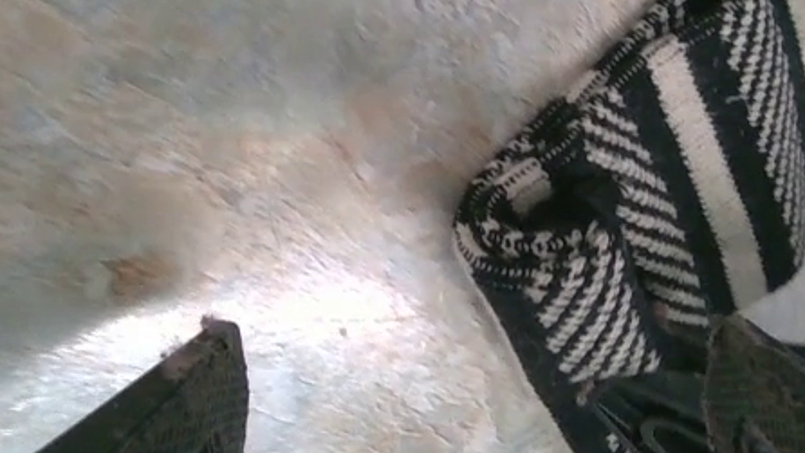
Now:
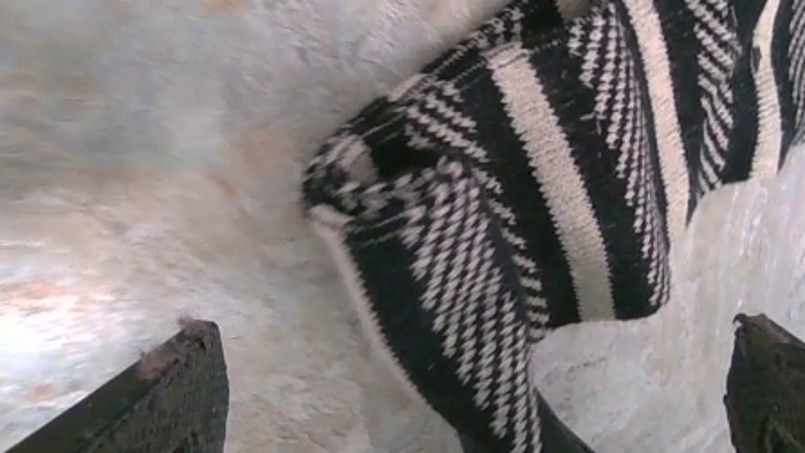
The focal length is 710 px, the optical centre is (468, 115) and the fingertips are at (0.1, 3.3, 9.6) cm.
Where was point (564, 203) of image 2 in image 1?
[710, 183]
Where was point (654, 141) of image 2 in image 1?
out of view
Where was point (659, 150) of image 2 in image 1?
out of view
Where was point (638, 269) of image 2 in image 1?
[782, 236]
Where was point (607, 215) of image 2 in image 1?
[749, 189]
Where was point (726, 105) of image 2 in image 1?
out of view
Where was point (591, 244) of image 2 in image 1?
[737, 218]
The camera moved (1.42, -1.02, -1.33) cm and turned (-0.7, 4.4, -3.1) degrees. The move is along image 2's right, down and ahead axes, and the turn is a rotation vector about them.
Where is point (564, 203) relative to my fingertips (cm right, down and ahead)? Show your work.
Match in image 1: (710, 183)
Lens distortion: small
With the camera's turn undone = (710, 183) rotated by (0.7, -4.4, 3.1) degrees = (647, 184)
Parallax in x = 647 - 564 = 83 px
Pixels from centre = 647 - 468 = 179 px
Depth = (focal length · move right - pixels from centre · move ahead) / parallax = (710 · 1.42 - 179 · (-1.33)) / 83 = (1008.2 - (-238.07)) / 83 = 1246.27 / 83 = 15.0 cm
Right of the camera = (x - centre x) · depth / focal length = (564 - 468) · 15.0 / 710 = 2.0 cm
Down from the camera = (y - centre y) · depth / focal length = (203 - 115) · 15.0 / 710 = 1.9 cm
Offset = (right, down, depth) - fingertips = (2.0, 1.9, 15.0) - (0.1, 3.3, 9.6) = (1.9, -1.4, 5.4) cm
Between the fingers? no
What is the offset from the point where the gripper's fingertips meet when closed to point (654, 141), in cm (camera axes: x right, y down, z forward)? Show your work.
Match in image 1: out of view, so can't triangulate
Depth ≈ 17.2 cm
Right of the camera = (x - centre x) · depth / focal length = (654 - 468) · 17.2 / 710 = 4.5 cm
Down from the camera = (y - centre y) · depth / focal length = (141 - 115) · 17.2 / 710 = 0.6 cm
Offset = (right, down, depth) - fingertips = (4.5, 0.6, 17.2) - (0.1, 3.3, 9.6) = (4.4, -2.7, 7.6) cm
Between the fingers? no
